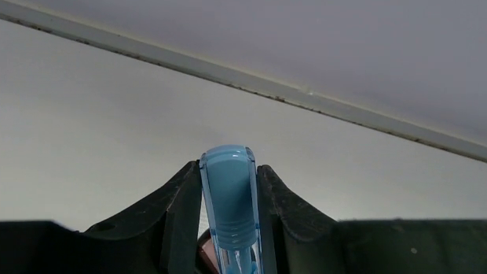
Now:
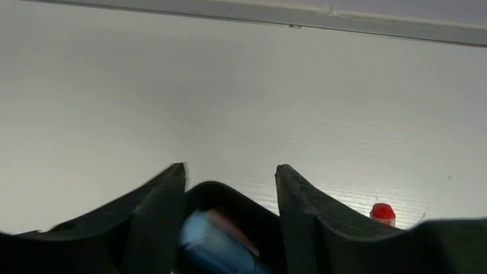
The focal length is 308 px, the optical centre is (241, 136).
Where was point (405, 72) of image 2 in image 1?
[353, 149]
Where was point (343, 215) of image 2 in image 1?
on the gripper
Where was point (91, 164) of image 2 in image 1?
[113, 187]
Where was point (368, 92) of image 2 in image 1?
[325, 161]
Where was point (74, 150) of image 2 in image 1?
[100, 174]
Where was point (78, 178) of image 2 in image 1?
[102, 197]
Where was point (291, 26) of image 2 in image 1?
[276, 99]
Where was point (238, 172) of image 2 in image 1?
hidden
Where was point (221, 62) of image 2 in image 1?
[221, 120]
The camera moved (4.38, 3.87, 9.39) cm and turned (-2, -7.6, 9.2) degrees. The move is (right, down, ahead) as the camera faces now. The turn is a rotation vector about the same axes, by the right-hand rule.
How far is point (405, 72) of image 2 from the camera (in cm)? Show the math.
Match in image 1: (353, 149)
Lens distortion: small
Corrected for the turn = (353, 149) rotated by (2, 7.6, -9.2) degrees = (402, 116)
Parallax in y = 116 - 72 = 44 px
Pixels from centre = 116 - 136 = -20 px
Depth = (focal length * move down - pixels from centre * move ahead) / parallax = (308 * 3.87 - (-20) * 9.39) / 44 = (1191.96 - (-187.8)) / 44 = 1379.76 / 44 = 31.4 cm
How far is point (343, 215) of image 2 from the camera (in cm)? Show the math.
Match in image 1: it moves with the camera, so can't triangulate
Depth: about 8.3 cm
